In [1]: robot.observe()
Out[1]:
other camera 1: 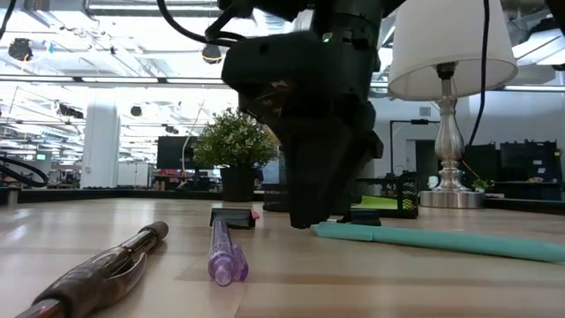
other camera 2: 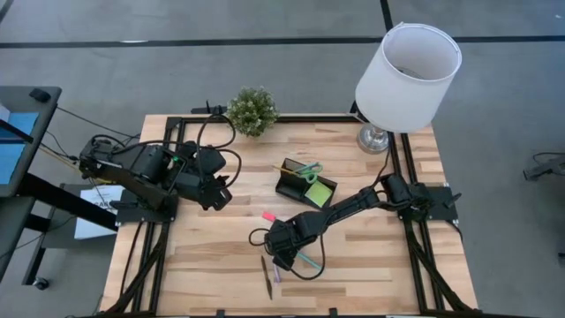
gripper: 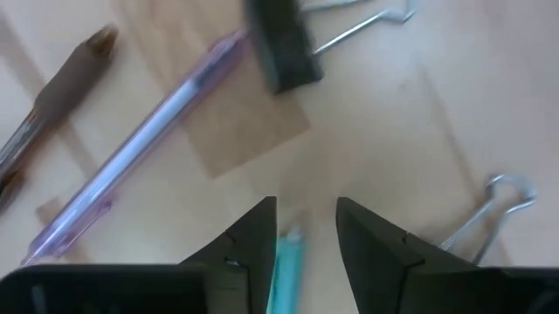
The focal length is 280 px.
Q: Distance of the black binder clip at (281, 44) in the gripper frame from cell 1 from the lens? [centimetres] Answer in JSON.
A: {"value_cm": 9.6}
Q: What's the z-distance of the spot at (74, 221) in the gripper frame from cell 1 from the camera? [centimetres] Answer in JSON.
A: {"value_cm": 12.9}
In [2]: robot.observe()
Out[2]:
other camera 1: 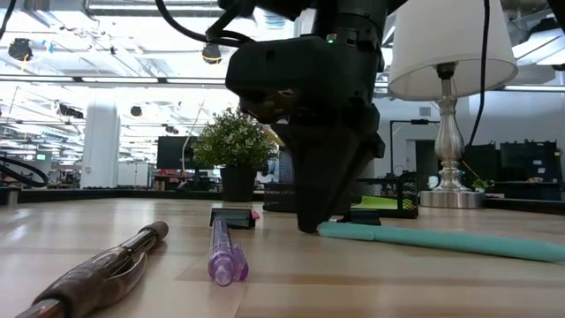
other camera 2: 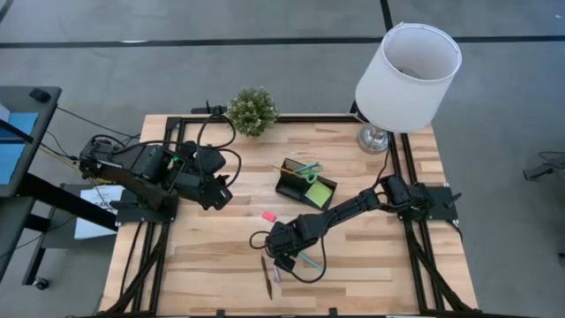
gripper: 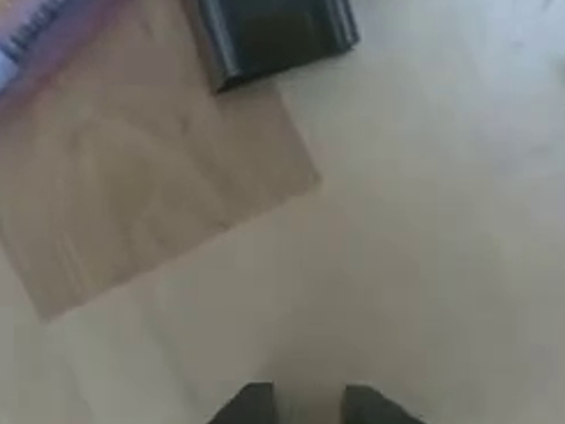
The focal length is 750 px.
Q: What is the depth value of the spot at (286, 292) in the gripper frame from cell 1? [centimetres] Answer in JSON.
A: {"value_cm": 11.6}
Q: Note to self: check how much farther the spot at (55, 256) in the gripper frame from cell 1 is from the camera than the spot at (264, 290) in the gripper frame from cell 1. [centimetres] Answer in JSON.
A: {"value_cm": 5.8}
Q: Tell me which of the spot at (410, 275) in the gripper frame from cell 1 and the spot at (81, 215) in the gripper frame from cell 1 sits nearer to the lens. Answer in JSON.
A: {"value": "spot at (410, 275) in the gripper frame from cell 1"}
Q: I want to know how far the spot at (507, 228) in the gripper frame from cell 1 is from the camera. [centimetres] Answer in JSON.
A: {"value_cm": 10.3}
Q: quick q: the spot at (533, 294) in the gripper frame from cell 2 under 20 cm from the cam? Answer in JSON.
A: {"value": true}
